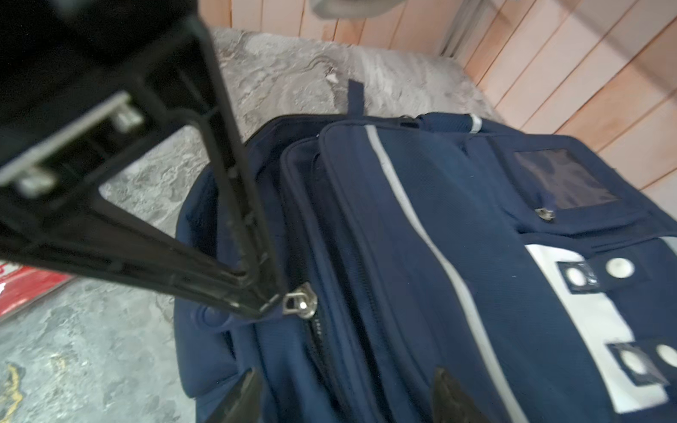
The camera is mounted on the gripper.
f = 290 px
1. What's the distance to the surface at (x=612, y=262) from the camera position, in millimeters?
229
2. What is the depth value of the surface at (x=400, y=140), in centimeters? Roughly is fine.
24
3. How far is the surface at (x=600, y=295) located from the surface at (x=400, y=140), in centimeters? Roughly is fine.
19
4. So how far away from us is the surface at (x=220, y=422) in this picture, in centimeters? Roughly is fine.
7
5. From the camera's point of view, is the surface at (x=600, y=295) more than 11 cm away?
Yes
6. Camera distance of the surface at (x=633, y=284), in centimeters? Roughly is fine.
22
